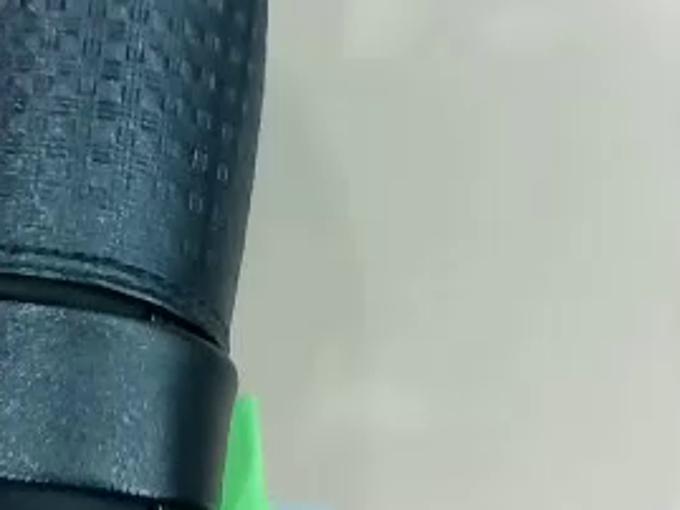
Query: Judge whether the spot at pixel column 640, row 422 lies more than 0.8 m away from the camera.
Result: No.
Query: Judge whether the spot at pixel column 390, row 294 lies more than 0.6 m away from the camera.
Result: No.
Query: Judge whether the spot at pixel column 216, row 357 lies more than 0.17 m away from the camera.
Result: No.
Query: Judge whether the spot at pixel column 633, row 157 lies more than 0.15 m away from the camera.
Result: Yes.
Query: Judge whether the spot at pixel column 653, row 448 lies more than 0.3 m away from the camera.
Result: Yes.
Query: Judge whether the spot at pixel column 302, row 142 lies more than 0.2 m away from the camera.
Result: Yes.
Query: How far is the spot at pixel column 312, row 8 from where the picture was taken?
Result: 0.293 m, roughly.
Query: Between the spot at pixel column 640, row 422 and the spot at pixel column 390, row 294, what's the distance?
Result: It comes to 0.121 m.
